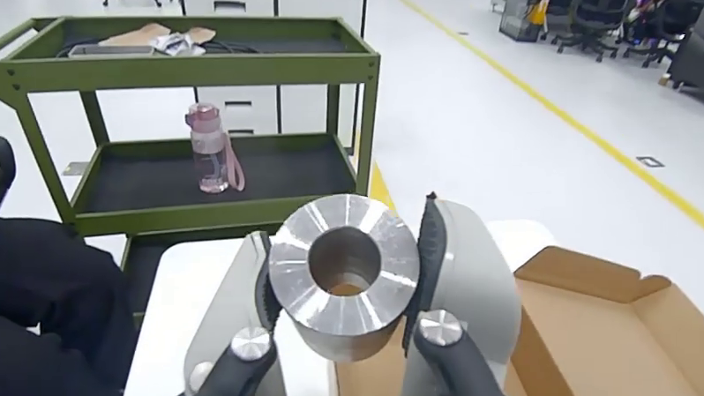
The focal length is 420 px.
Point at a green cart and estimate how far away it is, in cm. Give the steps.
Position in the image: (141, 192)
Edge pixels: (47, 186), (345, 27)
Size in the image = √((345 − 47)² + (186 − 27)²) = 338 px
Real size ≈ 73.1 cm
Depth = focal length × real size / size in the image = 420 × 73.1 / 338 = 90.8 cm
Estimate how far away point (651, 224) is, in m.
1.70
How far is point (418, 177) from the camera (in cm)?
190.6
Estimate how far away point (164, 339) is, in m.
0.49
